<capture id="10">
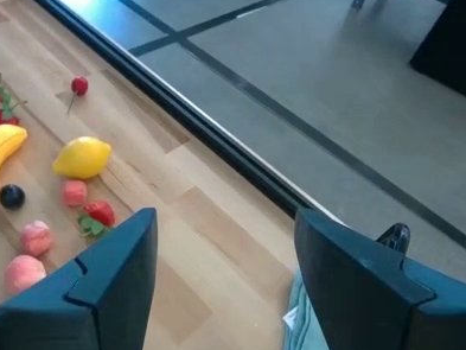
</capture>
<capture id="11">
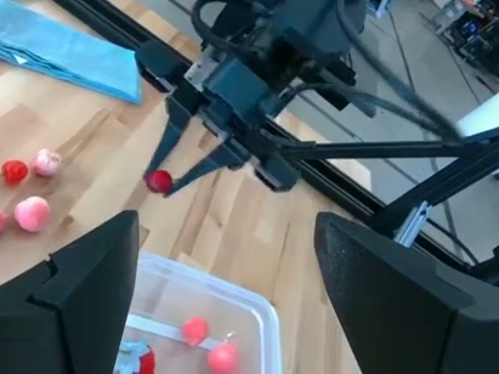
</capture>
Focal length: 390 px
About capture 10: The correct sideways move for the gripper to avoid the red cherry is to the right.
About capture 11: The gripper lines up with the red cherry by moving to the left.
